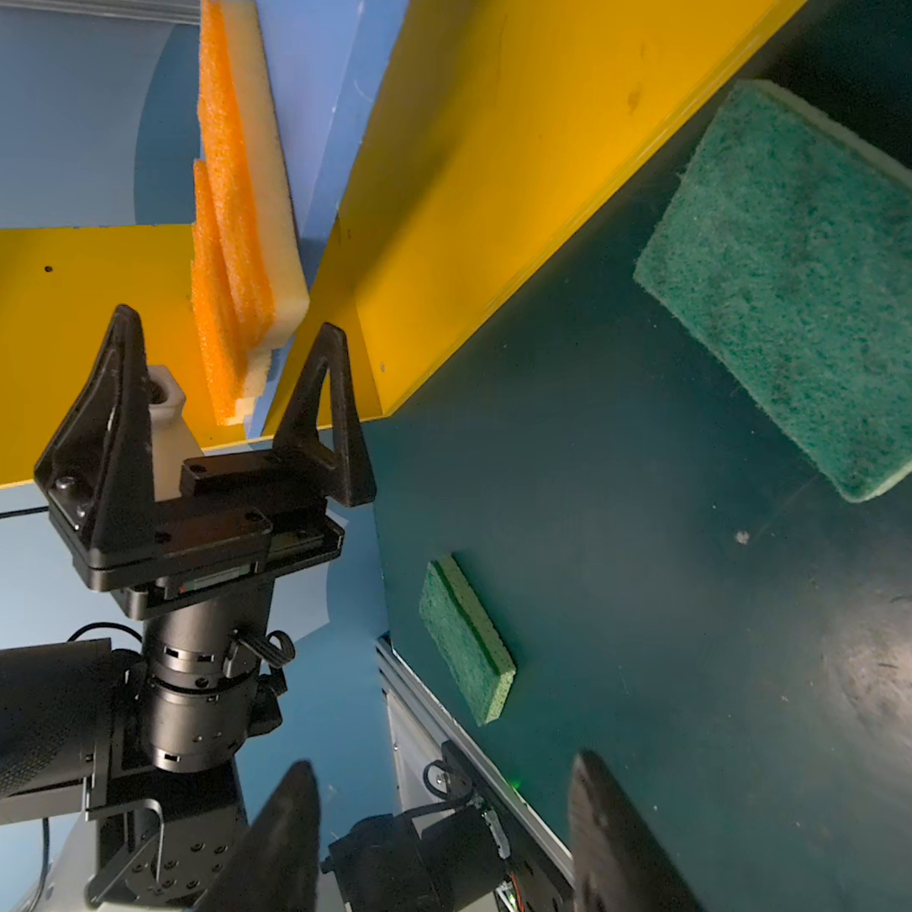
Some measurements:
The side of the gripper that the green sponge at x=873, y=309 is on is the right.
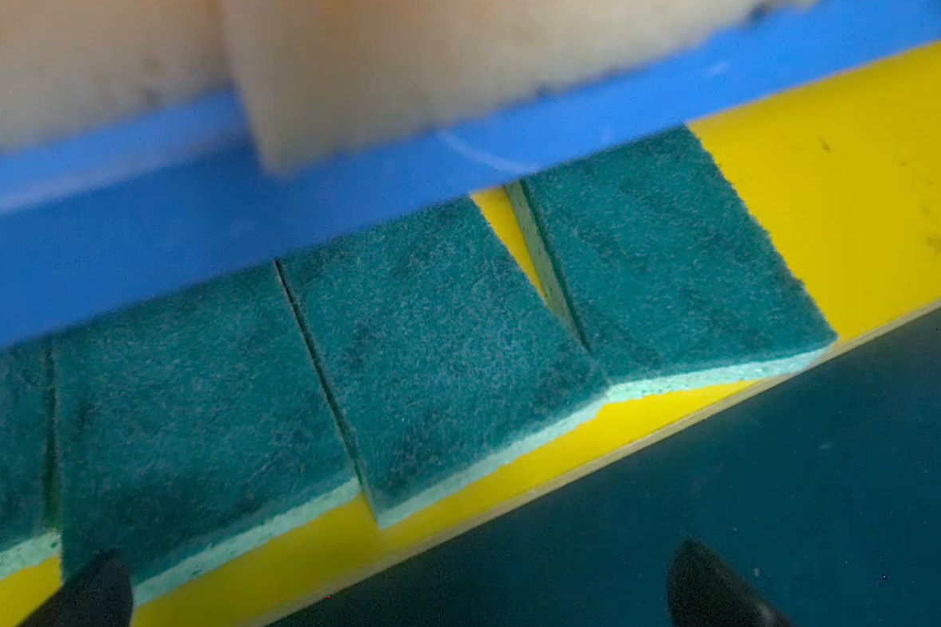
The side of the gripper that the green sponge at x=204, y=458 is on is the left.
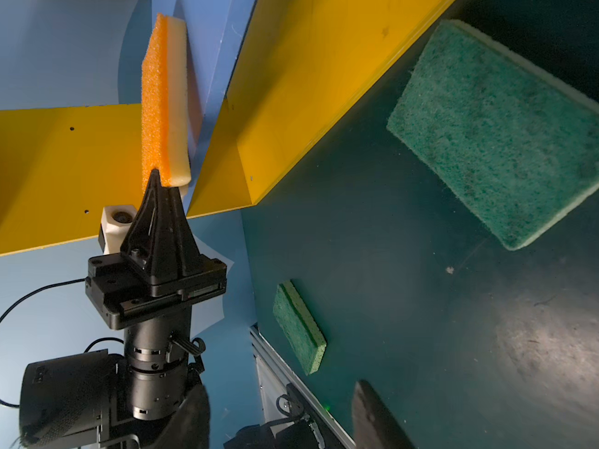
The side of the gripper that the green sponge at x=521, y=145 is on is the right.
